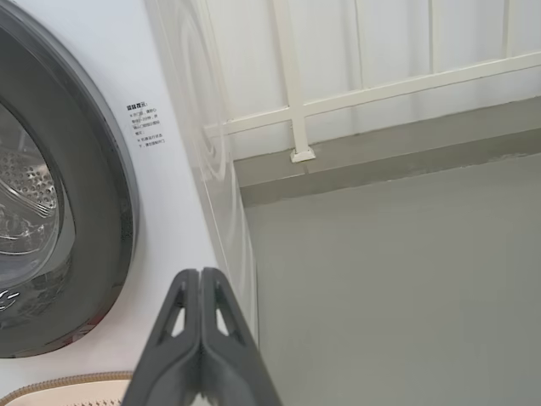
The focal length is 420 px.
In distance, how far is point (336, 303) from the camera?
891mm

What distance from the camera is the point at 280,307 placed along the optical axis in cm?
89.8

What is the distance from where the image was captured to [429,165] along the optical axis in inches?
53.47

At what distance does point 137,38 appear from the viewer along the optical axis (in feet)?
1.332

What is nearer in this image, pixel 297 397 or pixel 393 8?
pixel 297 397

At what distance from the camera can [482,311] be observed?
812 mm

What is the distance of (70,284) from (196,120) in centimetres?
27.0

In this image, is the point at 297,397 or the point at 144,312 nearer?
the point at 144,312

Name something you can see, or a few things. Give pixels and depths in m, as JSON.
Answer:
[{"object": "white railing", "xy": [407, 85], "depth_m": 1.420}]

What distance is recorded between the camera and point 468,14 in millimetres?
1412

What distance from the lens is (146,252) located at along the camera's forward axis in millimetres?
504

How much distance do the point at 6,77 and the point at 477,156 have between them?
50.65 inches

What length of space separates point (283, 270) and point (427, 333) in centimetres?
35.4

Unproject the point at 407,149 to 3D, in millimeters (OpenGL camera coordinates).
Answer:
(399, 156, -1378)

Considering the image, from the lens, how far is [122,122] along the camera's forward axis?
0.438 m

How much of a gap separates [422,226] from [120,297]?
81.3 centimetres

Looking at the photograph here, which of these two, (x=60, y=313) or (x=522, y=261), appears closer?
(x=60, y=313)

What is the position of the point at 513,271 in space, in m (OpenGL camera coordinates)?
(0.463, -0.136, -0.899)
